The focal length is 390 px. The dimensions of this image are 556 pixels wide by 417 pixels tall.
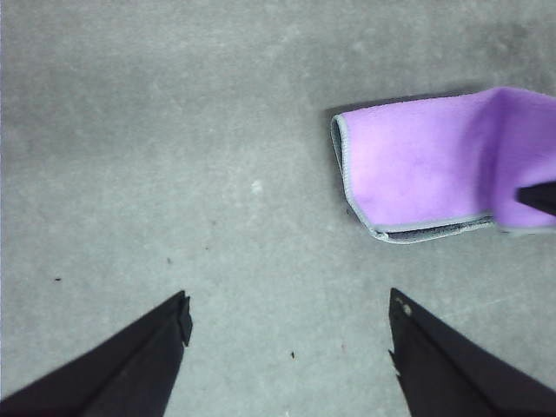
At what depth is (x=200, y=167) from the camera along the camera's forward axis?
0.301m

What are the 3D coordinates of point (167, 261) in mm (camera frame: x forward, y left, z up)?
(295, 91, -40)

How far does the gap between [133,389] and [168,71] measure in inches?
10.10

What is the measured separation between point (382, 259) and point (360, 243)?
0.026 meters

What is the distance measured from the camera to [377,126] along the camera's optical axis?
0.310 metres

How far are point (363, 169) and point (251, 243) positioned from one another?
0.106 m

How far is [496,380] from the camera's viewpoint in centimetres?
7.8

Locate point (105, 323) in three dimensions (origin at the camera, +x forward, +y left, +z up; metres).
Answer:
(0.284, 0.132, -0.083)

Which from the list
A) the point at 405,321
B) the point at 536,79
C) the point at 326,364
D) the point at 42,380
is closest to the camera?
the point at 42,380

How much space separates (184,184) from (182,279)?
0.072 m

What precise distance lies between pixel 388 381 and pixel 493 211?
0.173 m

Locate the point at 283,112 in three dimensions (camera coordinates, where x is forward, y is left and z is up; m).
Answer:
(0.317, 0.005, 0.077)

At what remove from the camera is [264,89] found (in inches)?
12.33

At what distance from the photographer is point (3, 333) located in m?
0.267

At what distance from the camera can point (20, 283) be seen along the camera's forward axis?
0.884 ft

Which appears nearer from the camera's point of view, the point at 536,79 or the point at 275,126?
the point at 275,126

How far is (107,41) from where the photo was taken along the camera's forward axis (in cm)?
28.2

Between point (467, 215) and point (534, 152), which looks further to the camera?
point (467, 215)

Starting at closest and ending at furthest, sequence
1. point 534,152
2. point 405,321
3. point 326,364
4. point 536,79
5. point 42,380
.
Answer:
point 42,380, point 405,321, point 534,152, point 326,364, point 536,79

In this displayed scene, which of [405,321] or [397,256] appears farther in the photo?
[397,256]

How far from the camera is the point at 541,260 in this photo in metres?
0.390

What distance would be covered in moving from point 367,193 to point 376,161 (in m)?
0.026

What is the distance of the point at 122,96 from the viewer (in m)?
0.285
